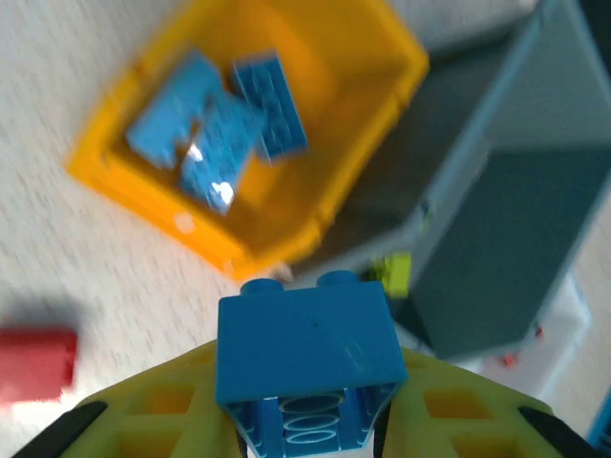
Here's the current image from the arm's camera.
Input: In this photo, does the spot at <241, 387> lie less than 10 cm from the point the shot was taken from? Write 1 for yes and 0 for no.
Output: 1
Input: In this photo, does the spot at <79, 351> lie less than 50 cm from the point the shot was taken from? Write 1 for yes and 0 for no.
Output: 1
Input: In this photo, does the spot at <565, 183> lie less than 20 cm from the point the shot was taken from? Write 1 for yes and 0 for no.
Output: 0
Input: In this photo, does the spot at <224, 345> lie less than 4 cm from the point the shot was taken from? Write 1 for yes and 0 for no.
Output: 0
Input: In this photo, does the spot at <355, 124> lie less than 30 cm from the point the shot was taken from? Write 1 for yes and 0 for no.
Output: 1
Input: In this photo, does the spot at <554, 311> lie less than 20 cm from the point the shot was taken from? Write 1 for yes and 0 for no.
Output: 0
